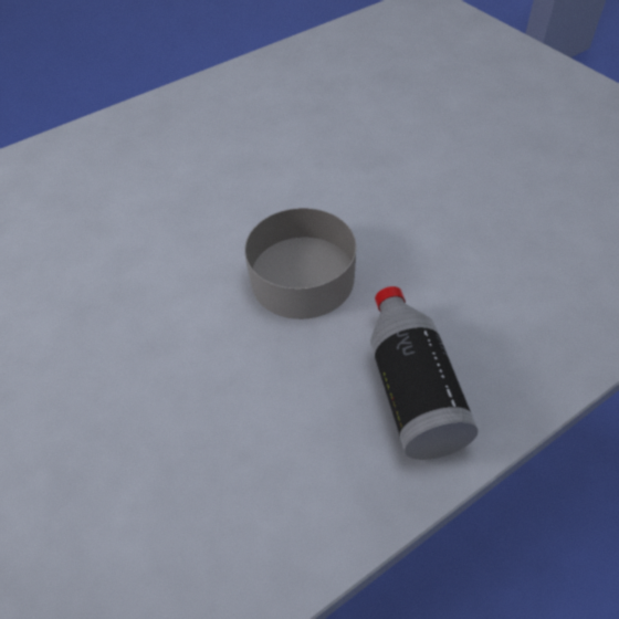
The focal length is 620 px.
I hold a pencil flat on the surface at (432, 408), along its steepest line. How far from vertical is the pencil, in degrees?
79°.
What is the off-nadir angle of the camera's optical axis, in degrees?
38°.
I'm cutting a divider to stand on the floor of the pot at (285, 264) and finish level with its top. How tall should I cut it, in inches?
1.8 inches.
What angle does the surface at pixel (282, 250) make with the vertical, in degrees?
90°.
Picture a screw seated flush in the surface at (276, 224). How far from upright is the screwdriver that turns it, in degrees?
89°.
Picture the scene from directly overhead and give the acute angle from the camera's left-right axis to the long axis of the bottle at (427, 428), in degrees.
79°.
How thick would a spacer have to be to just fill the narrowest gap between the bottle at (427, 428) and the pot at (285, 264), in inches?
1.5 inches.
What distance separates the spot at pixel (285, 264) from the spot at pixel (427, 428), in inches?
11.1 inches.
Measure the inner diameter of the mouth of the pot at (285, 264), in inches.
4.8 inches.
